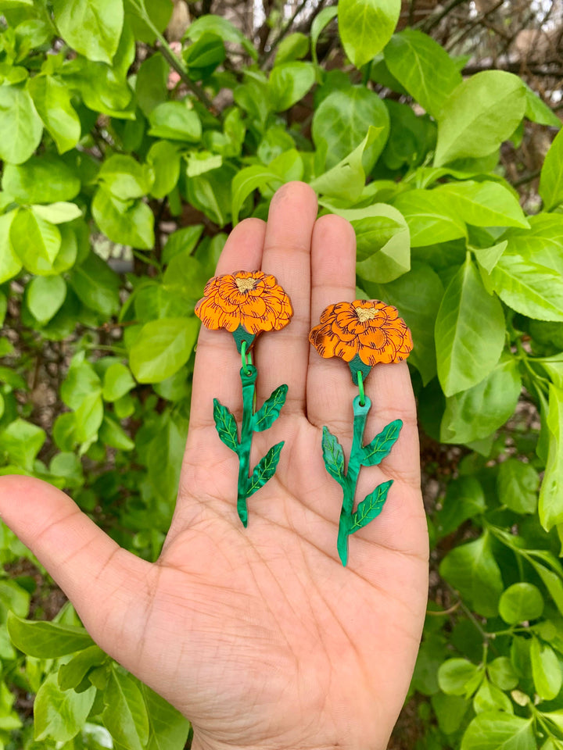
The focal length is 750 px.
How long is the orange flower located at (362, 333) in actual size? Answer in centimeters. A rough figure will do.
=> I'd guess 3 cm.
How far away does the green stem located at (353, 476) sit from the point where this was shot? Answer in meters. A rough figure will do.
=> About 0.25 m.
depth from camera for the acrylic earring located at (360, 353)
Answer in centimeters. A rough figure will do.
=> 25 cm.
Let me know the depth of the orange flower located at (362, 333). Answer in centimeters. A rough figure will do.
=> Maybe 25 cm.
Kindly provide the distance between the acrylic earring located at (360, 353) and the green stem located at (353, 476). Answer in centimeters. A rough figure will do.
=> Approximately 4 cm.
